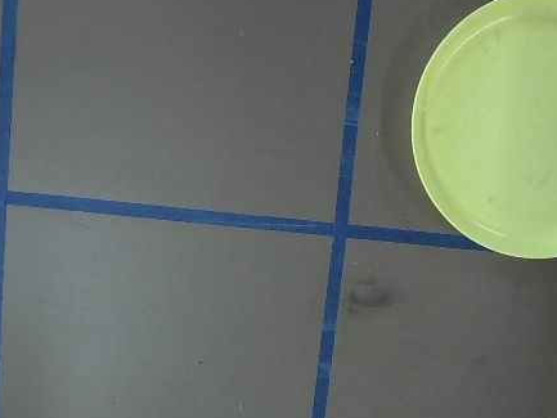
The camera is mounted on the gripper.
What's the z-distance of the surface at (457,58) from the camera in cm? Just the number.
41.2
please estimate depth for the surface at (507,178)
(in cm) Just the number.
42.0
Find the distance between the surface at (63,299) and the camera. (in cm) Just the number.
44.5
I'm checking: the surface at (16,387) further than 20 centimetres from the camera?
Yes.
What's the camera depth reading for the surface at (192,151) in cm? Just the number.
43.0
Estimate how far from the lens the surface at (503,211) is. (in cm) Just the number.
42.3
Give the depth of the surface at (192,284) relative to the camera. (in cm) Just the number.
44.1
